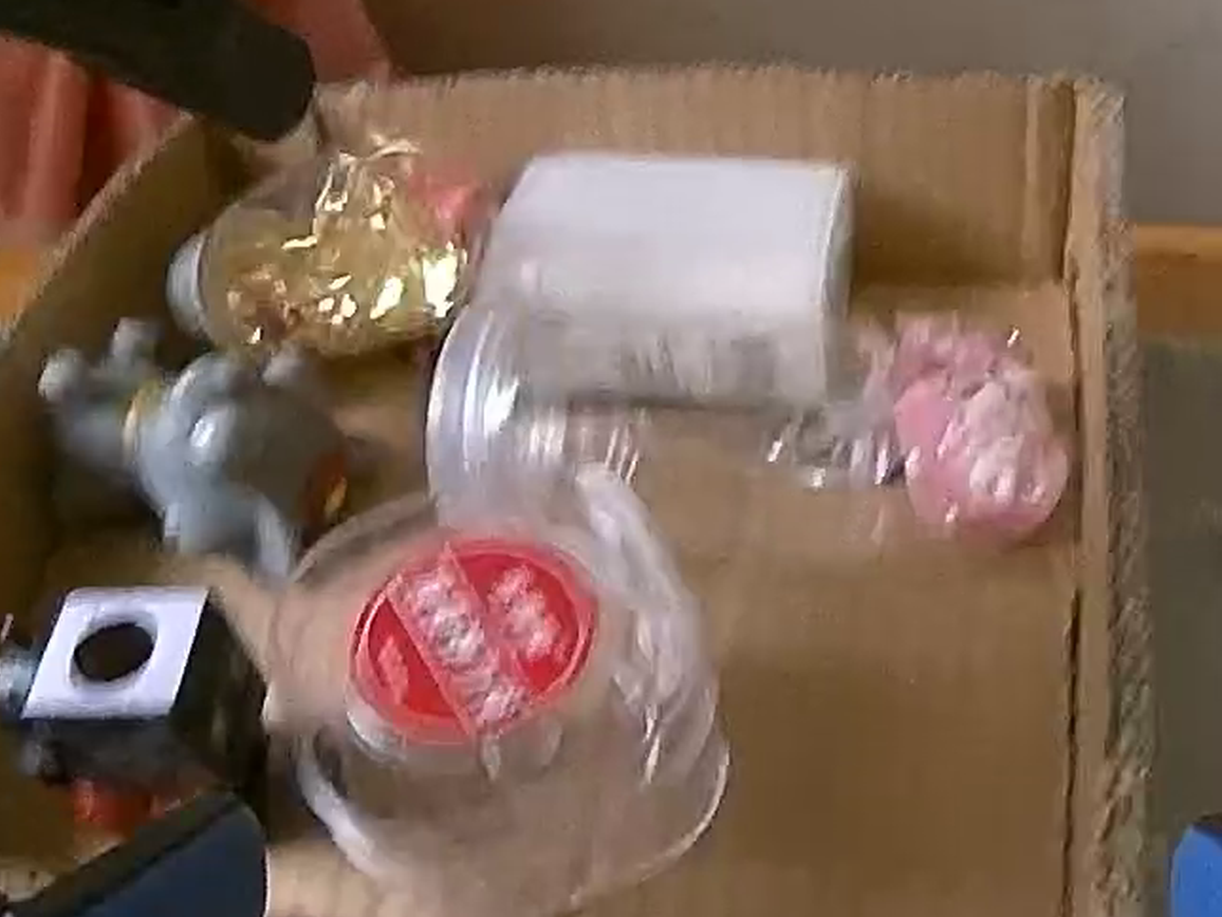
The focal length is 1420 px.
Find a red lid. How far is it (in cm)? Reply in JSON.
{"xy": [492, 684], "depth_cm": 23.7}
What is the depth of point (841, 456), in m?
0.325
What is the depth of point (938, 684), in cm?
27.7
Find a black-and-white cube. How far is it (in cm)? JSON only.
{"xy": [118, 669], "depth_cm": 24.3}
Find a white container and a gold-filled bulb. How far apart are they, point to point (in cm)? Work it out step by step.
White container: pixel (670, 280), depth ≈ 32.8 cm
Gold-filled bulb: pixel (334, 257), depth ≈ 32.9 cm
Gap across the image ≈ 8.1 cm
Depth gap = 32.9 - 32.8 = 0.1 cm
Total distance = √(gap across the image² + depth gap²) = √(8.1² + 0.1²) = 8.1 cm
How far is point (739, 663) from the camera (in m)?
0.289
